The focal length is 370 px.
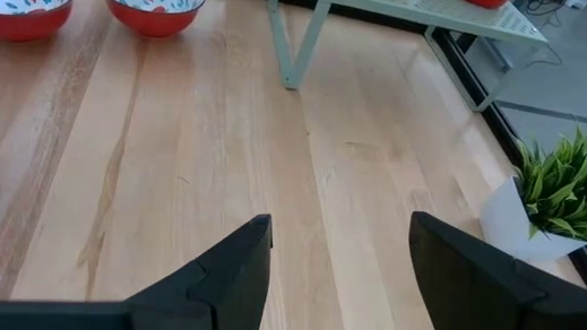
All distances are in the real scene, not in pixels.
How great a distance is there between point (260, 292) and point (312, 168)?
0.303 m

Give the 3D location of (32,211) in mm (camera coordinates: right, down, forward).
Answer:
(-200, 36, 281)

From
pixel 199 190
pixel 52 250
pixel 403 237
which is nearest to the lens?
pixel 52 250

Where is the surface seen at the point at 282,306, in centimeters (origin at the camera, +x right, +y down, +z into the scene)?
(-0.9, 11.2, 28.7)

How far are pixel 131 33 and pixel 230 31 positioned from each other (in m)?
0.129

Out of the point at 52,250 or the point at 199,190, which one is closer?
the point at 52,250

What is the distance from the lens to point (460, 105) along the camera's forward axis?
1.839ft

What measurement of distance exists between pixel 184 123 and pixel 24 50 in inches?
7.31

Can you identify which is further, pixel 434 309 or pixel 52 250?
pixel 52 250

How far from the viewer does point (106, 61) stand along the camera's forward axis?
40.7 cm

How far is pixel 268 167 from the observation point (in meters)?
0.374

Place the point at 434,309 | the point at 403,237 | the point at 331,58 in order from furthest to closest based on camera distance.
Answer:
the point at 331,58 > the point at 403,237 > the point at 434,309

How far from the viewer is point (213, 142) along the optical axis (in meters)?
0.374

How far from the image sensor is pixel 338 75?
1.700ft

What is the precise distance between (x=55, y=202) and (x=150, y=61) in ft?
0.671

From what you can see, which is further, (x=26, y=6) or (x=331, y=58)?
(x=331, y=58)

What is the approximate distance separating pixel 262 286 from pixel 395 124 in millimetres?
424

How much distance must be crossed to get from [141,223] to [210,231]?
0.182ft

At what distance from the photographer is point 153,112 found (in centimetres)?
37.8

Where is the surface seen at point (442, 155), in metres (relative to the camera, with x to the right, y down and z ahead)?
(0.193, -0.012, 0.467)

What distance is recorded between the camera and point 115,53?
0.418 meters

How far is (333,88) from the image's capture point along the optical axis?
49.2 centimetres

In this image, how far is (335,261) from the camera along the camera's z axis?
32.5 centimetres
